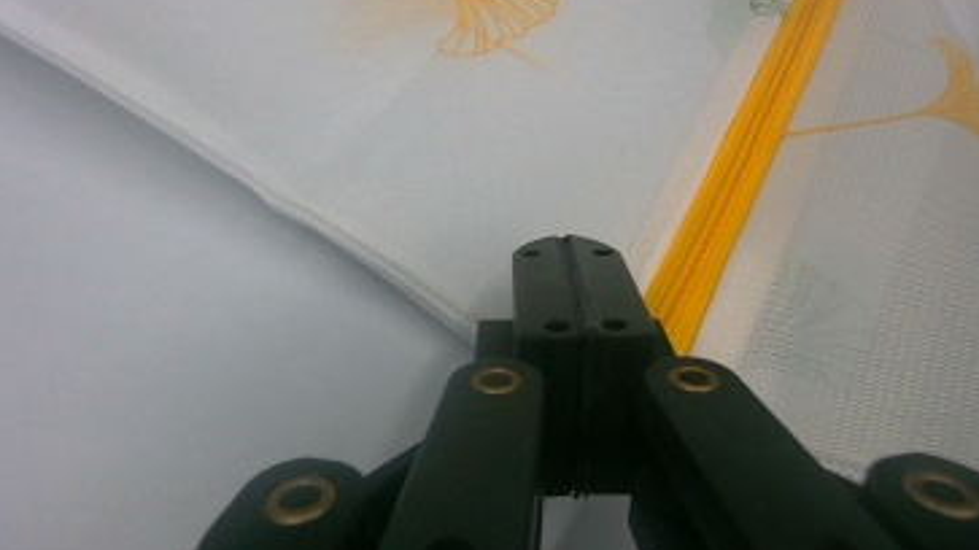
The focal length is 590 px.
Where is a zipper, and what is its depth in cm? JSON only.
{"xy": [683, 287], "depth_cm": 11.2}
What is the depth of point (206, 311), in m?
0.109
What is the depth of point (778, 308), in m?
0.112
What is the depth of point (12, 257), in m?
0.110
